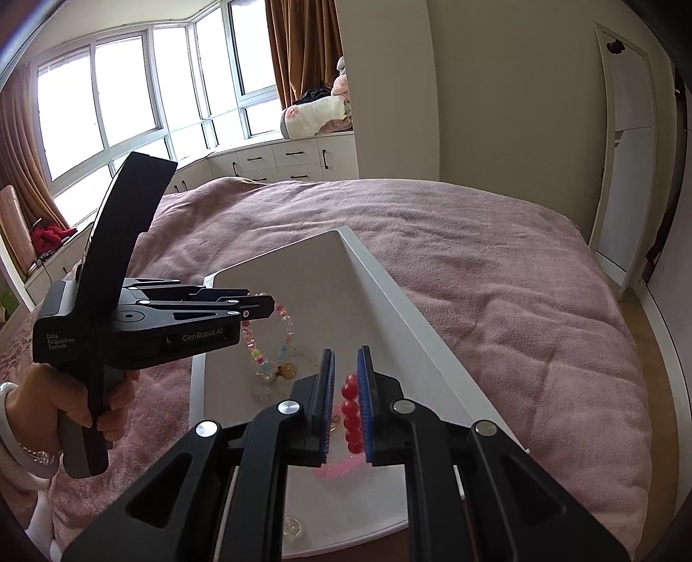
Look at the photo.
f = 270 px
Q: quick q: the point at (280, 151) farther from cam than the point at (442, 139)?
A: Yes
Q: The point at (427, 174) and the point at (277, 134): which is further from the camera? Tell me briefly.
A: Probably the point at (277, 134).
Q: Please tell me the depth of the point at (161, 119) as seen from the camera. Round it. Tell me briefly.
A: Maybe 67 inches.
